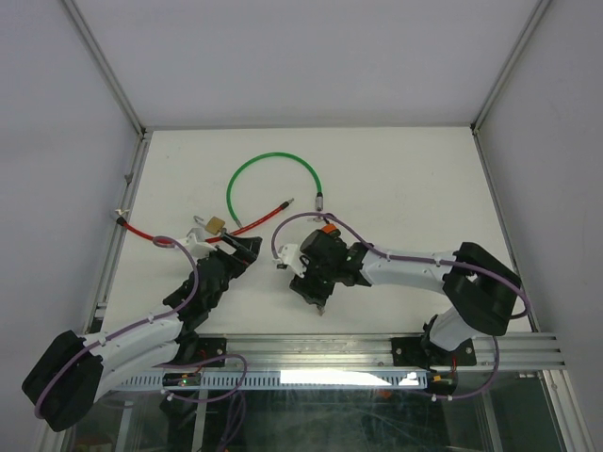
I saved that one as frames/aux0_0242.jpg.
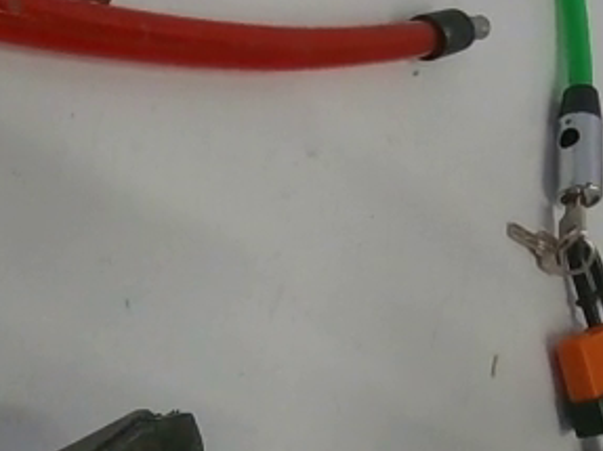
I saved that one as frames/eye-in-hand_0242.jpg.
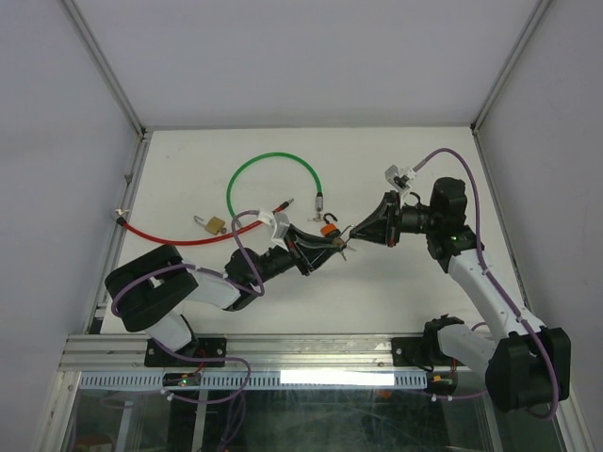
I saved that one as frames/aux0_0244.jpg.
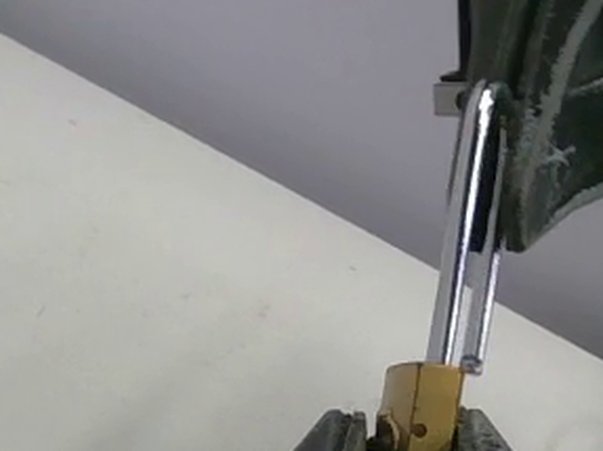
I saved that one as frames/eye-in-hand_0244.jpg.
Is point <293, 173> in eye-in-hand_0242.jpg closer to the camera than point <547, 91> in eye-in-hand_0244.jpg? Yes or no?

no

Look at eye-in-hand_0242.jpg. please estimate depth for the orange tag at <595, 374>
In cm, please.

~33.0 cm

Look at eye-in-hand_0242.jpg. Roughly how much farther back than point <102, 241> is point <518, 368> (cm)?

~12.1 cm

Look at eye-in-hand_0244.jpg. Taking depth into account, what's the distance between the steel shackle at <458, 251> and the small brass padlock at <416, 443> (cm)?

~3.8 cm

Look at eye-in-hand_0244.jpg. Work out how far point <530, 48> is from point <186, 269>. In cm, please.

~39.9 cm

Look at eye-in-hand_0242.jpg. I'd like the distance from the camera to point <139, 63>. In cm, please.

~21.9 cm

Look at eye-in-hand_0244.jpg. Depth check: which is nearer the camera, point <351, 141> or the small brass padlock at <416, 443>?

the small brass padlock at <416, 443>

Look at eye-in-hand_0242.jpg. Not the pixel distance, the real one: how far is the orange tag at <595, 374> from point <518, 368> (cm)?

~3.8 cm

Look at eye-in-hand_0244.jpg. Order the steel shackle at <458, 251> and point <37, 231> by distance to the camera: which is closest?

the steel shackle at <458, 251>

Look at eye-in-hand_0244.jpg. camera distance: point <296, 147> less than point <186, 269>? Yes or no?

no

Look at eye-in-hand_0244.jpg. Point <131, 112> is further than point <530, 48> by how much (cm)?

~55.1 cm

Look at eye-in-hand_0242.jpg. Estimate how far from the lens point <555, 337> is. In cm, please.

~34.9 cm

